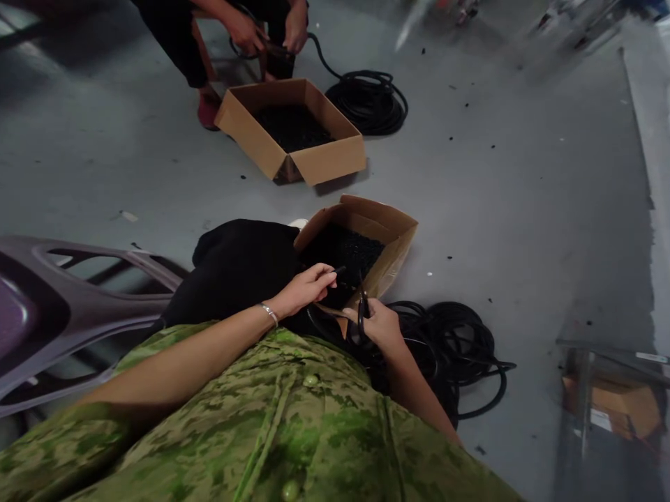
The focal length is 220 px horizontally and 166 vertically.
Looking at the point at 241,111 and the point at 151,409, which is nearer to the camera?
the point at 151,409

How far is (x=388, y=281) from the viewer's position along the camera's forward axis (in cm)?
56.0

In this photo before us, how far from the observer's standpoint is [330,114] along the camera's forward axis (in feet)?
3.04

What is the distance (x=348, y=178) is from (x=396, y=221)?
1.626 ft

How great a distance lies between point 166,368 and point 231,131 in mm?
1053

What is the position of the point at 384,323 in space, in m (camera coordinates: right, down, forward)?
(0.088, 0.171, 0.386)

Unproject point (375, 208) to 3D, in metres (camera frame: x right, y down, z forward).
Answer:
(0.125, -0.172, 0.666)

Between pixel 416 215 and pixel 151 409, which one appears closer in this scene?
pixel 151 409

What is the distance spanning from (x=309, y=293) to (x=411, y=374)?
22.5cm

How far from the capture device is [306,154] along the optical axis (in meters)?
0.81

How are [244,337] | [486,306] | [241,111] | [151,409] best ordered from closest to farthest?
1. [151,409]
2. [244,337]
3. [241,111]
4. [486,306]

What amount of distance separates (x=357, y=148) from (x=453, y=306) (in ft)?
3.23

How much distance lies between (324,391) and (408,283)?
871mm

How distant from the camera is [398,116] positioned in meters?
1.17

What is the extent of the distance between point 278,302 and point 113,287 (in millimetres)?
744

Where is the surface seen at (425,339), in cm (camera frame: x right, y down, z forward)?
(29.6, 38.4, 70.4)

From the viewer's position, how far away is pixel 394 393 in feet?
1.14

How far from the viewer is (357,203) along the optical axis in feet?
2.20

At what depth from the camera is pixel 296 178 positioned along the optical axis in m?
0.97

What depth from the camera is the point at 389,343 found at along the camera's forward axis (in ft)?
1.19

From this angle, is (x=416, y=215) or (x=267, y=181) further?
(x=416, y=215)

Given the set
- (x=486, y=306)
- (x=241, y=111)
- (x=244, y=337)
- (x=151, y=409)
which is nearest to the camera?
(x=151, y=409)

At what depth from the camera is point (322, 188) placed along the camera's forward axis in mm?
980
